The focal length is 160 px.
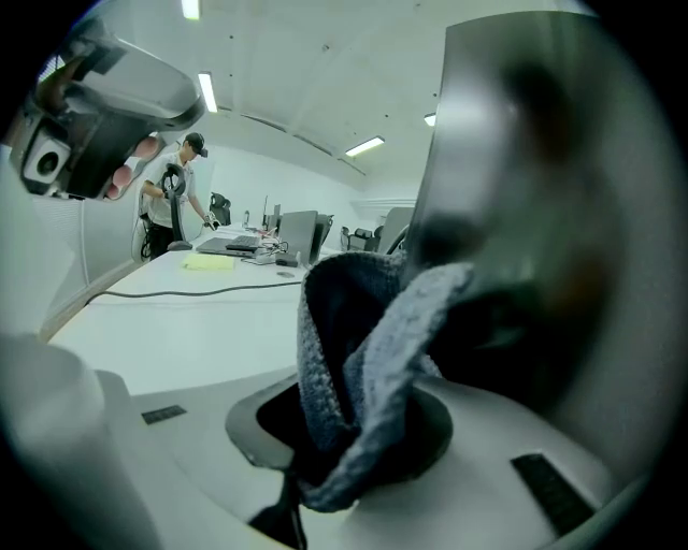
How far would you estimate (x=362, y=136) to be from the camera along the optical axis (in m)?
3.104

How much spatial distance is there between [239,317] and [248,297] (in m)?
0.092

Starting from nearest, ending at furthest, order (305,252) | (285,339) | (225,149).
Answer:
1. (285,339)
2. (305,252)
3. (225,149)

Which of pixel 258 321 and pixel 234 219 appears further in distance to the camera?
pixel 234 219

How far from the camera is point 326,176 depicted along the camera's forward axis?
432.8 centimetres

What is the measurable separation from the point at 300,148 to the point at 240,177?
6.000 ft

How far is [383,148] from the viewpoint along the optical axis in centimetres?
330.7

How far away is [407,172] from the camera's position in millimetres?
3513

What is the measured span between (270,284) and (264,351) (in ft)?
0.957

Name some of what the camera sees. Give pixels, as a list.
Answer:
- grey-blue cloth (360,353)
- monitor (558,204)
- person (157,177)

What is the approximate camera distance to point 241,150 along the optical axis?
2996mm

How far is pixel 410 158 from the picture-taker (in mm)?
3218

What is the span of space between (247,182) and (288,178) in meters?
1.071

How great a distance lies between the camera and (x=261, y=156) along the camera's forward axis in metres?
3.298

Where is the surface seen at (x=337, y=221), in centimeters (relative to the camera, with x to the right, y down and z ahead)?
(-21.5, -185.5, 491.9)

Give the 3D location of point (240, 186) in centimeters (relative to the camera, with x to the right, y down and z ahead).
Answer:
(-256.0, -234.3, 329.2)

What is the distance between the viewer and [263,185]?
3576mm

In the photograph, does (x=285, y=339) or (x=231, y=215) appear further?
(x=231, y=215)
